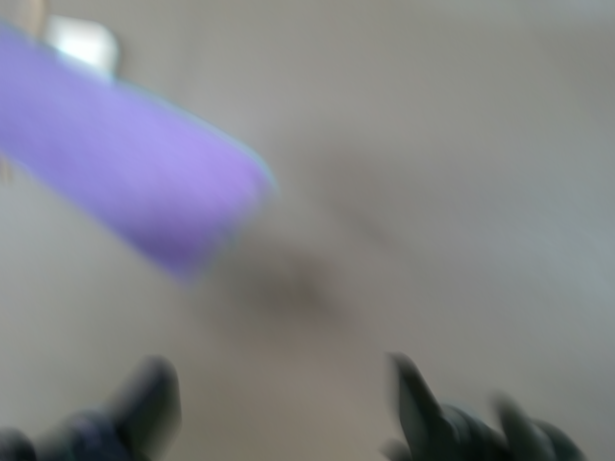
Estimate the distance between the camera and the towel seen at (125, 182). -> 21.6 cm
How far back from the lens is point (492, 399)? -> 41.0 cm
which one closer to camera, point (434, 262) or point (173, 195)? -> point (173, 195)
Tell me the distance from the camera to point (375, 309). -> 44.0 cm
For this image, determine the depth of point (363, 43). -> 45.4 cm
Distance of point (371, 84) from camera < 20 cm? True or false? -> false
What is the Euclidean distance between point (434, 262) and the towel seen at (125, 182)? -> 33.5 cm
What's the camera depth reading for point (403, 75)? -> 44.2 cm
